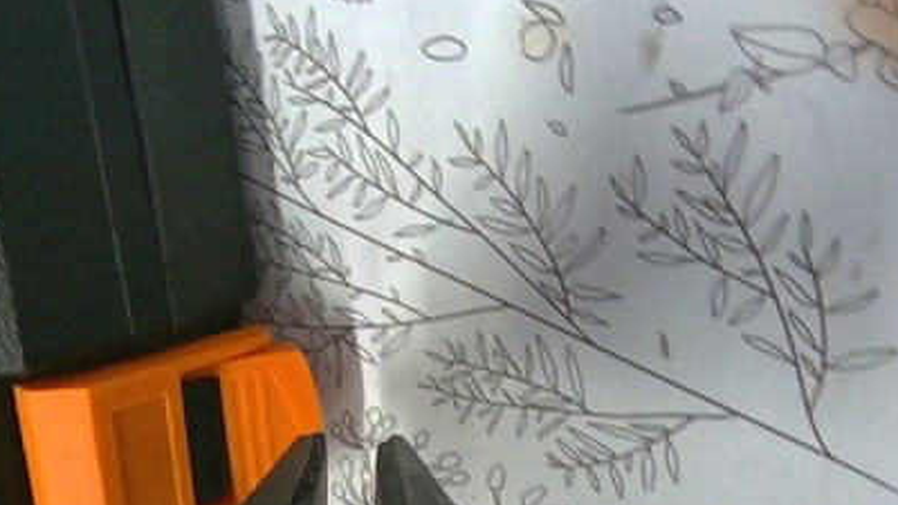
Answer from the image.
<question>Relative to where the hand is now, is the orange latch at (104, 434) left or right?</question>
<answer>left</answer>
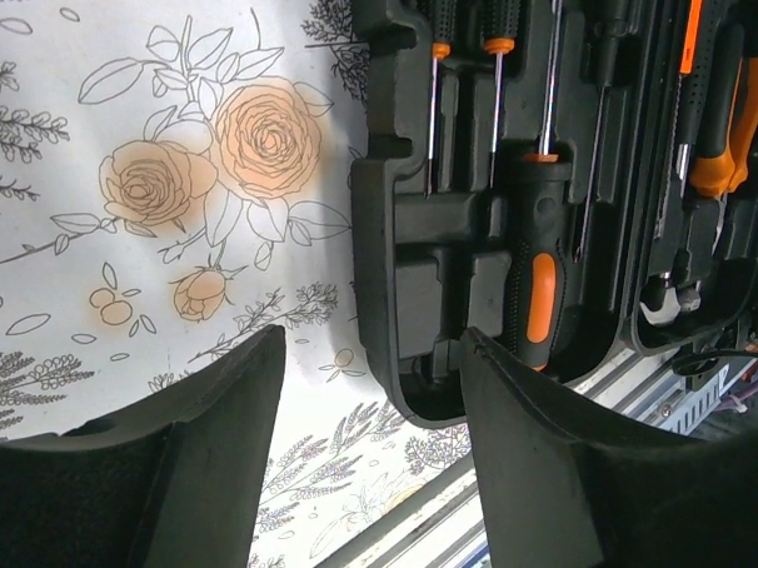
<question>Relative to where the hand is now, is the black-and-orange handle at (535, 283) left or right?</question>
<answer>right</answer>
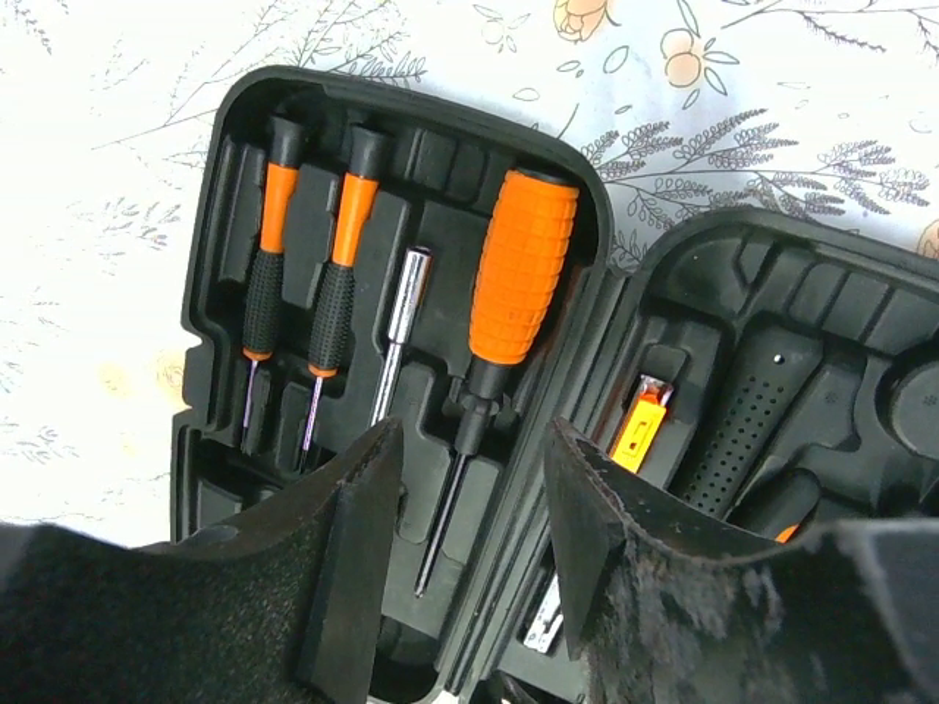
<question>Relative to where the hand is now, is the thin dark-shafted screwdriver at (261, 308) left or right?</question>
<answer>left</answer>
